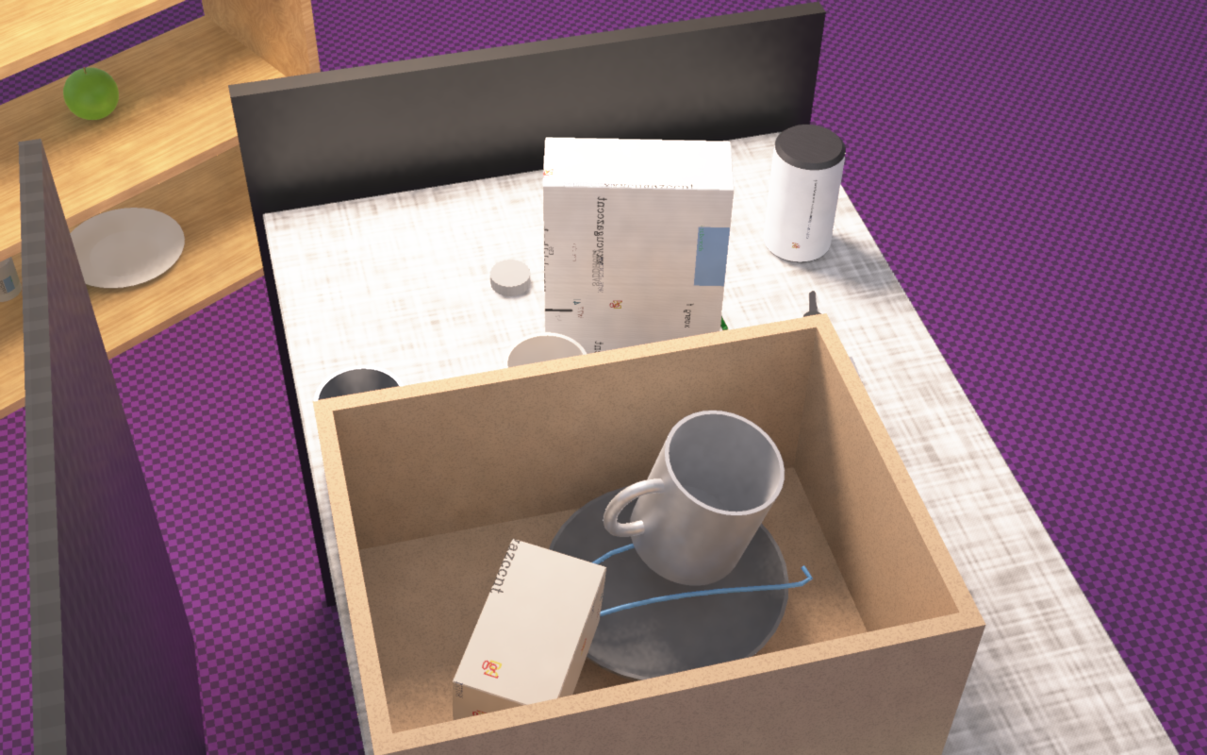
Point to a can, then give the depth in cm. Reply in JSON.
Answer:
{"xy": [803, 192], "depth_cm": 143.3}

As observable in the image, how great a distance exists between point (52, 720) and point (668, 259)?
59.4cm

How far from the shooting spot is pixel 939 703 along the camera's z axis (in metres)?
1.07

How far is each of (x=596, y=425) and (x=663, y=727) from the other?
0.29 m

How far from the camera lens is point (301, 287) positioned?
4.804 ft

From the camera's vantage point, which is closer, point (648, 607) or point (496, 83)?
point (648, 607)

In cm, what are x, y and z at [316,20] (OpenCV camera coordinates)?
(-55.4, -68.9, 298.7)

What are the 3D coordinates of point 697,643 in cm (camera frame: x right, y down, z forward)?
(7.2, 20.4, 118.7)

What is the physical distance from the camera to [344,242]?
1510 mm

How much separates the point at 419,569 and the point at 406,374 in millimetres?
220

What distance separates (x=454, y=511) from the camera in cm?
124.5

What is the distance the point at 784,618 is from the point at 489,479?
25.6 centimetres

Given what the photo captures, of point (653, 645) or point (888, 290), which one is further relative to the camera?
point (888, 290)

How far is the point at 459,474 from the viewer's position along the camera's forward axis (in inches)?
47.76

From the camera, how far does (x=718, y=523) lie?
3.593ft

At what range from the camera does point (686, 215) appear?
1.25m

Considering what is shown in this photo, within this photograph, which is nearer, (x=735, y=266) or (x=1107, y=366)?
(x=735, y=266)

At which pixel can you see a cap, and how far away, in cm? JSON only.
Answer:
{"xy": [510, 277], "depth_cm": 146.0}

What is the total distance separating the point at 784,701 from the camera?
3.322ft
